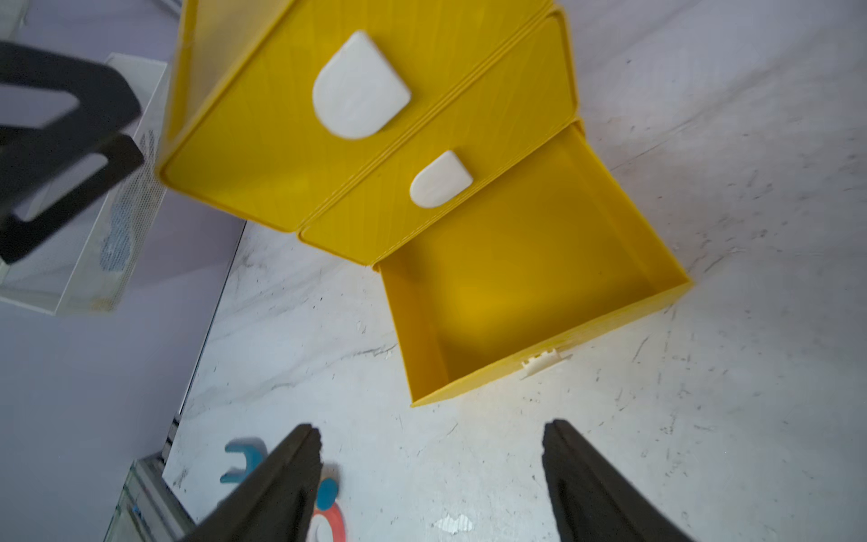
From the wrist camera's point of view, how high or low is the matt yellow plastic drawer at (510, 111) relative to the gripper's aim?
up by 83 millimetres

how far is the bottom drawer at (543, 264) off the gripper centerline, left or right?
right by 95 millimetres

How far must the jaws travel forward to reach the level of the matt yellow plastic drawer at (510, 111)?
131 millimetres

How much distance separates the camera from the bottom drawer at (543, 264)?
255 millimetres

Side offset from my fingertips to the matt yellow plastic drawer at (510, 111)?
right by 46 millimetres

